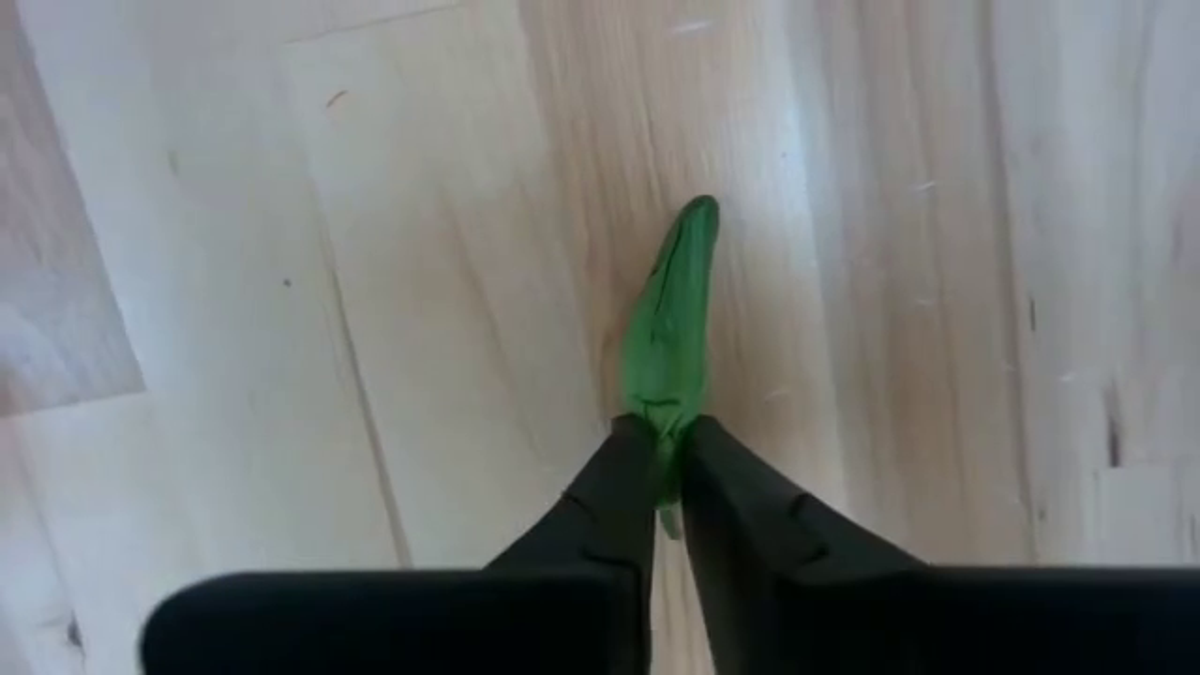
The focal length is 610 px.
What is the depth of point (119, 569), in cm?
12.8
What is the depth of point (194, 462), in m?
0.122
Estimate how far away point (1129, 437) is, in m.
0.112
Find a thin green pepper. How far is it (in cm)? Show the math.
Pixel: (677, 308)
Edge pixels: (623, 361), (705, 368)
Span in the image = sqrt((705 - 623)^2 + (368 - 361)^2) = 82 px
Real span: about 1.4 cm
Distance from the camera = focal length * real span / span in the image = 610 * 1.4 / 82 = 10.4 cm
